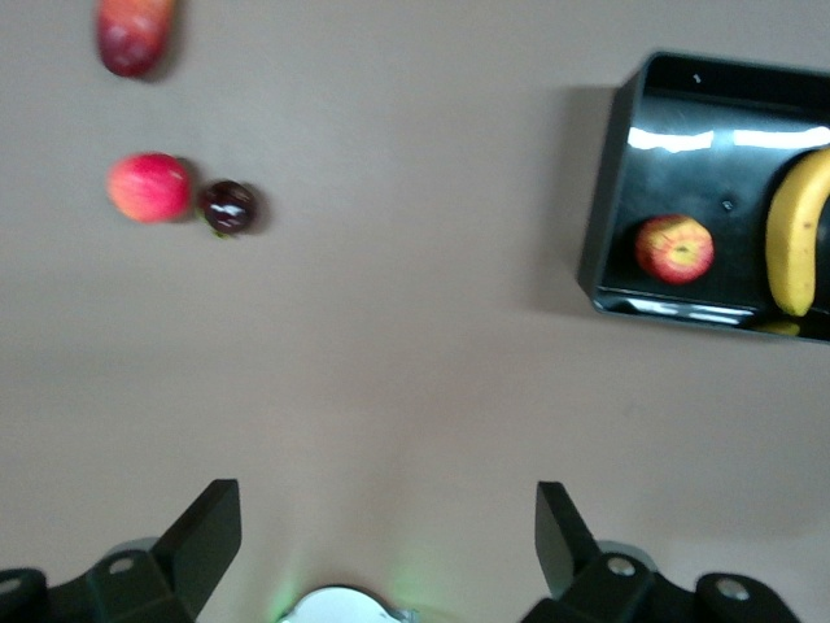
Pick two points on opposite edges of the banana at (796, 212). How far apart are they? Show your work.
True span: about 16.4 cm
Edge pixels: (783, 309), (805, 156)
Span in the image = sqrt((805 - 783)^2 + (309 - 156)^2) = 155 px
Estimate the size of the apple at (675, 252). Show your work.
True span: about 7.1 cm
Edge pixels: (675, 214), (675, 283)
Span in the image = 283 - 214 = 69 px
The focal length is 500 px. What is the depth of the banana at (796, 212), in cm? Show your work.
Depth = focal length * true span / span in the image = 500 * 16.4 / 155 = 52.9 cm
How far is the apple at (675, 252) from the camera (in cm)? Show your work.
Depth = focal length * true span / span in the image = 500 * 7.1 / 69 = 51.4 cm
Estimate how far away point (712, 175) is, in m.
0.557
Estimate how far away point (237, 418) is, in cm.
65.2
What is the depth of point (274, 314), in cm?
61.6
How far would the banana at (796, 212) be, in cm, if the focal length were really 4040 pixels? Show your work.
Depth = focal length * true span / span in the image = 4040 * 16.4 / 155 = 427.5 cm
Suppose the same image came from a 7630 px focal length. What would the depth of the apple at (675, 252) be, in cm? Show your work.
Depth = focal length * true span / span in the image = 7630 * 7.1 / 69 = 785.1 cm
